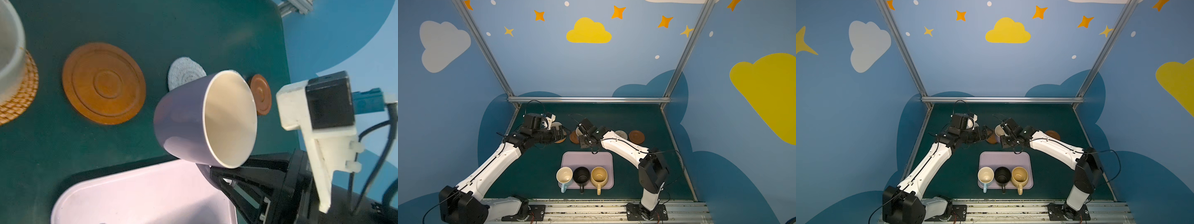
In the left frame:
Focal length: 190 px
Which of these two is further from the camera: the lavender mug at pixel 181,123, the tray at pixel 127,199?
The tray.
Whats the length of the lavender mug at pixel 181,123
Approximately 113mm.
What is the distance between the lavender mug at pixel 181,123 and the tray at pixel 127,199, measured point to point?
Approximately 171mm.
